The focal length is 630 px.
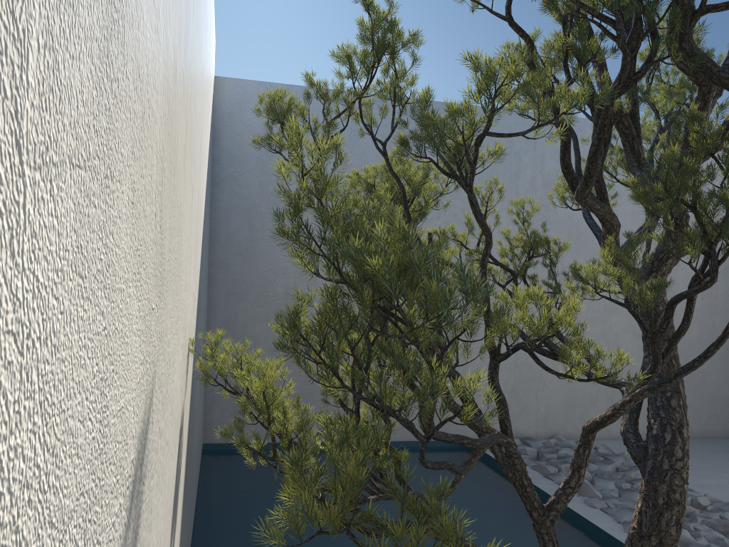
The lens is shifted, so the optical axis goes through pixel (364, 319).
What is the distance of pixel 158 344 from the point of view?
3.59 ft

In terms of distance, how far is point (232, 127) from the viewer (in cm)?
471

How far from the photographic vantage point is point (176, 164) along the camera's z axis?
136 centimetres

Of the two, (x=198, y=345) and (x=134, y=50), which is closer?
(x=134, y=50)

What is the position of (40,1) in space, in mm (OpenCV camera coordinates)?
(-183, -179, 356)

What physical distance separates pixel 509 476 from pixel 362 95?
1.36 metres

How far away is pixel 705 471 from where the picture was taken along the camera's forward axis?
4.63m

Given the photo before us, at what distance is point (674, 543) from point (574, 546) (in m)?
1.14

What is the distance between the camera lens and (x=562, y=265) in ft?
17.6

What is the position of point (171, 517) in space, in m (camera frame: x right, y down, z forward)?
(-0.49, 0.50, 1.59)

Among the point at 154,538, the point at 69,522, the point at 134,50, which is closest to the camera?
the point at 69,522

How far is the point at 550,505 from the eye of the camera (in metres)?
2.15

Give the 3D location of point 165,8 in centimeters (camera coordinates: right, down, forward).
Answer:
(-33, -51, 103)

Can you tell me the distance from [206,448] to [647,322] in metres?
3.49

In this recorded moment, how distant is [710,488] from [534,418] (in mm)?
1495

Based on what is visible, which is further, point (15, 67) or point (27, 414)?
point (27, 414)

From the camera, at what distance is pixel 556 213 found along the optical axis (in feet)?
17.5

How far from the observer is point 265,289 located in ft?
15.9

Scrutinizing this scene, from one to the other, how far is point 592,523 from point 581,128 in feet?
11.0

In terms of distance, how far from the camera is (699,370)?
5.74 meters

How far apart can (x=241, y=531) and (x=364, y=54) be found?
7.93ft

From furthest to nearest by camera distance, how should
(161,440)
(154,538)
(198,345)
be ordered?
(198,345)
(161,440)
(154,538)
